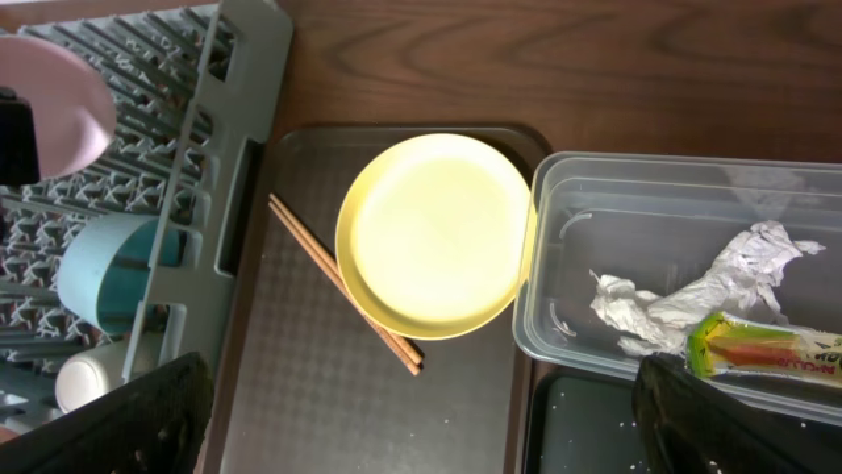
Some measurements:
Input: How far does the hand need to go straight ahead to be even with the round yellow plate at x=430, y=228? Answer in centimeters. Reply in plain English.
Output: Counting only the direction the gripper points, the round yellow plate at x=430, y=228 is ahead of the jaw tips by 29.5 centimeters.
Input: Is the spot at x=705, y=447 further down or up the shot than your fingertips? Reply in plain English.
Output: The spot at x=705, y=447 is further down in the shot.
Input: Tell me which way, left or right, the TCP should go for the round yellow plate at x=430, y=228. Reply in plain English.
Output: Horizontally, the round yellow plate at x=430, y=228 is offset from the gripper to the right.
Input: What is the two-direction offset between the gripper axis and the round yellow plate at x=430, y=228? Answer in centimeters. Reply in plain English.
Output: The alignment correction needed for the round yellow plate at x=430, y=228 in the gripper's own frame is 1.1 centimeters to the right and 8.9 centimeters down.
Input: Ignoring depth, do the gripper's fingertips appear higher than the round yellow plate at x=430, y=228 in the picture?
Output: No.
